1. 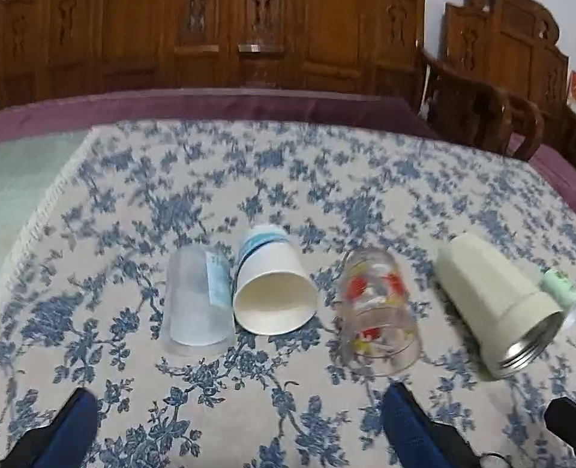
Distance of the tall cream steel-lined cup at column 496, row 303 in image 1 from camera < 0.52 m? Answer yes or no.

Yes

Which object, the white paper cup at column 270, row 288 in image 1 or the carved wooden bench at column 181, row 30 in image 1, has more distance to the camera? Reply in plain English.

The carved wooden bench lies farther out.

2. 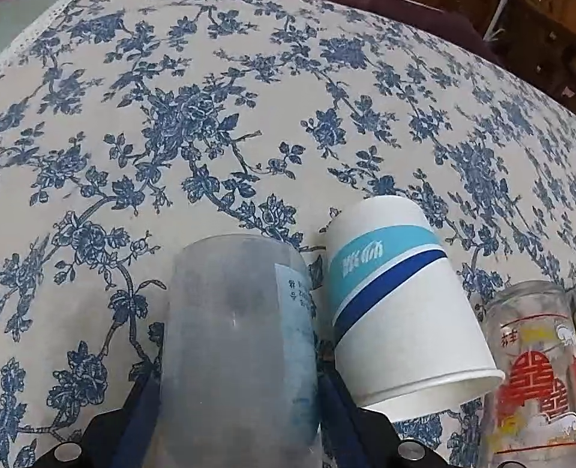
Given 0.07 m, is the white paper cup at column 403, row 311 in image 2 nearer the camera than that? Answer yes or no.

No

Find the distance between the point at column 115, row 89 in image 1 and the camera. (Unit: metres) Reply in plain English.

The point at column 115, row 89 in image 1 sits about 1.164 m away.

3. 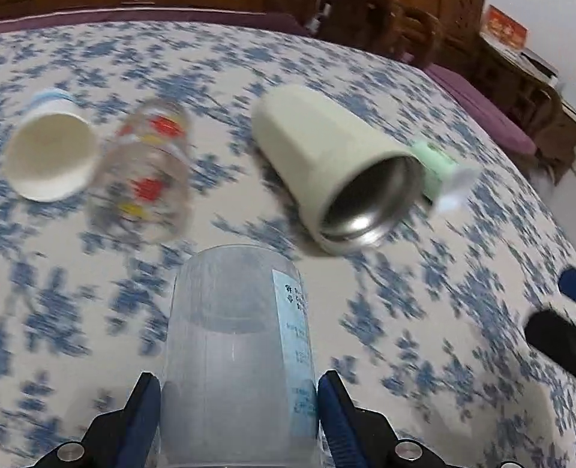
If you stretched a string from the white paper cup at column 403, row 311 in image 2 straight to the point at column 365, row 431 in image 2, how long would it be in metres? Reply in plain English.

It's about 0.051 m.

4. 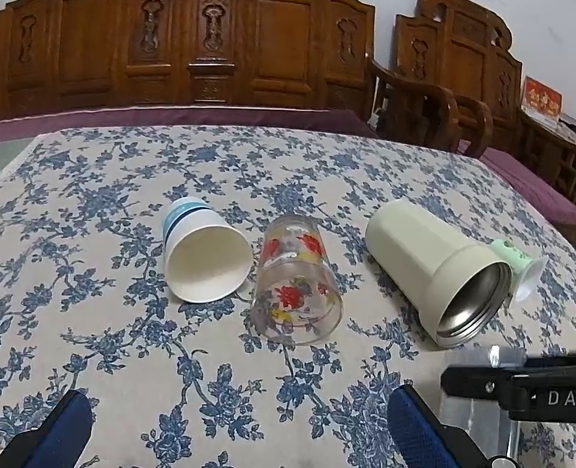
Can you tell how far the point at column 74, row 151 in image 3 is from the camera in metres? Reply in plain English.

0.220 m from the camera.

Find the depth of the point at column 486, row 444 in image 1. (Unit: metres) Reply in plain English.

Its depth is about 0.246 m.

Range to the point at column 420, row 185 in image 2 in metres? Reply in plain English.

Roughly 0.247 m from the viewpoint.

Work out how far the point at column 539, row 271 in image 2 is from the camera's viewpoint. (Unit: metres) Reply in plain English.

It's about 0.241 m away.

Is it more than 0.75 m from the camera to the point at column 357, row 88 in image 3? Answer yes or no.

No

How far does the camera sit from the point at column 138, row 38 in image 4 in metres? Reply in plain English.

It's roughly 1.109 m from the lens.

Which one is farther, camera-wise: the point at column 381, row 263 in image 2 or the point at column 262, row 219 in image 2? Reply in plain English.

The point at column 262, row 219 in image 2 is deeper.

